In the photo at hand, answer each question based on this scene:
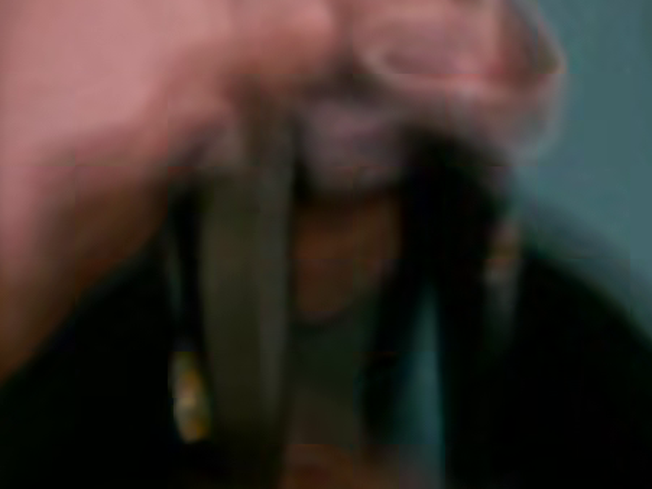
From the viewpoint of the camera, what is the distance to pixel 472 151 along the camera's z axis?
0.10 metres

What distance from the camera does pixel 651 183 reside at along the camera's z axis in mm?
107

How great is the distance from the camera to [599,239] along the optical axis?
0.357 ft

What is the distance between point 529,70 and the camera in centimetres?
10.3

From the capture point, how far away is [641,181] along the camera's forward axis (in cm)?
10.7

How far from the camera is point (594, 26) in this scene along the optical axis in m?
0.11

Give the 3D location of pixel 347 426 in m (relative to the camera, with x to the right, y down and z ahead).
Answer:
(0.003, 0.023, 0.101)

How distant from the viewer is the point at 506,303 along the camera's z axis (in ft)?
0.27

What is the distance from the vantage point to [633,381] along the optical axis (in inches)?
2.68

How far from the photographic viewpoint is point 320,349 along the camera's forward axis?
99mm
